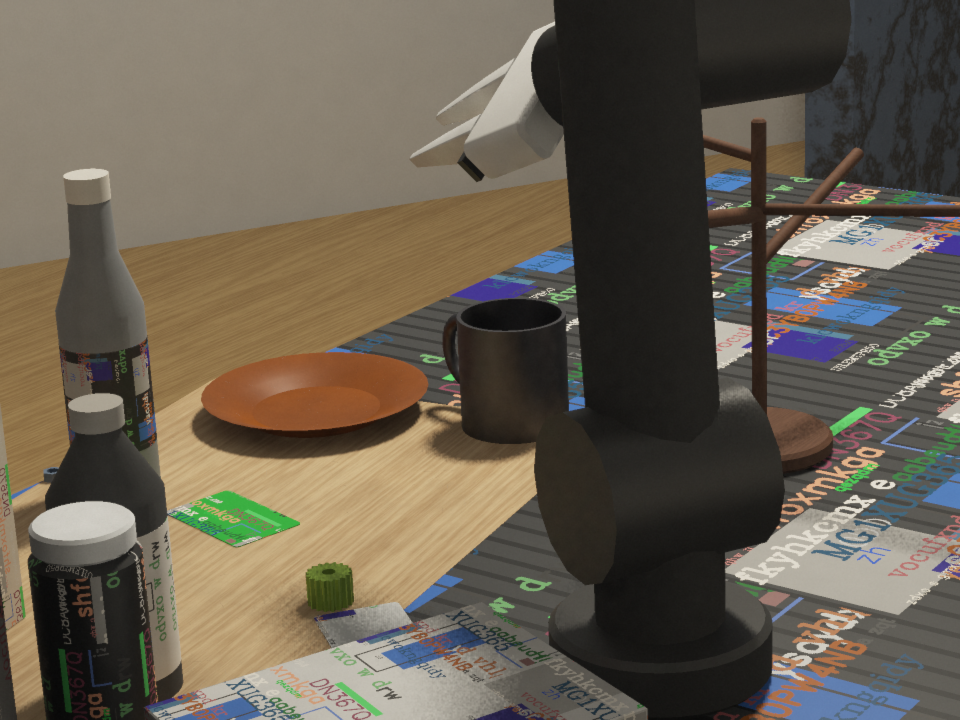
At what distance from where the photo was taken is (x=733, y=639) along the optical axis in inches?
49.47

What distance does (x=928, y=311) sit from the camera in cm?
189.1

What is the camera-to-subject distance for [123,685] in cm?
120.0

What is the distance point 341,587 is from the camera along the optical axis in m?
1.39

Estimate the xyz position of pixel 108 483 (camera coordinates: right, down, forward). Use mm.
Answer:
(-204, 68, 1243)

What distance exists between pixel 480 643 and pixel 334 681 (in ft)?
0.28

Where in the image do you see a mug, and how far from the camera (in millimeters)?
[508,367], 1626 millimeters

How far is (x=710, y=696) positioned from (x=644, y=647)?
0.04 m

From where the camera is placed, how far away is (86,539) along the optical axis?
3.845ft

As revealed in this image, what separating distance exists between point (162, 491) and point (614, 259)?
287mm

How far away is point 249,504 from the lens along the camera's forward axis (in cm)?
155.7

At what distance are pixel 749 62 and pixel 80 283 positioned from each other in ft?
1.70

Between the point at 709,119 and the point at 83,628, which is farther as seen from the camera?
the point at 709,119

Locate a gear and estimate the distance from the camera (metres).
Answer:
[329,587], 1.388 metres

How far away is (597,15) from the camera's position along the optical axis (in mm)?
1166

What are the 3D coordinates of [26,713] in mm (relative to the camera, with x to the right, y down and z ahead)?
(-257, 200, 1284)

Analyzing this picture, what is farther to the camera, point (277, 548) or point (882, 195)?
point (882, 195)

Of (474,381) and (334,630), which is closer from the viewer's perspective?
(334,630)

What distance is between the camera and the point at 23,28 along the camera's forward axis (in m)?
4.47
